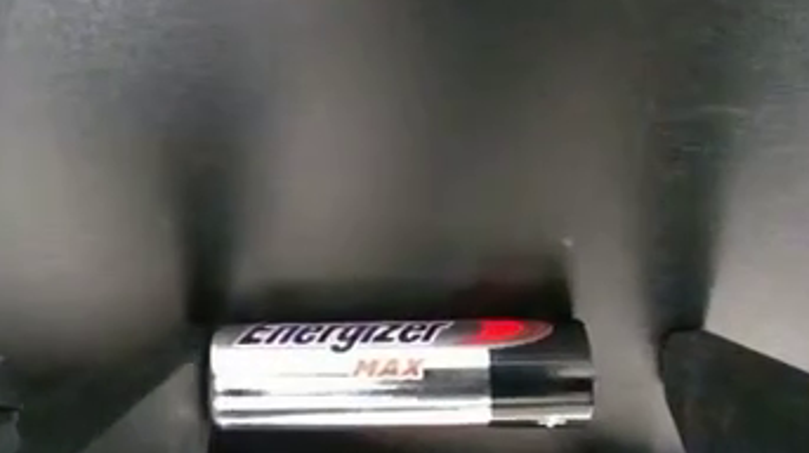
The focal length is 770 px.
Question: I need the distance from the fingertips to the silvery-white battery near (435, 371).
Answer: 0.009 meters.

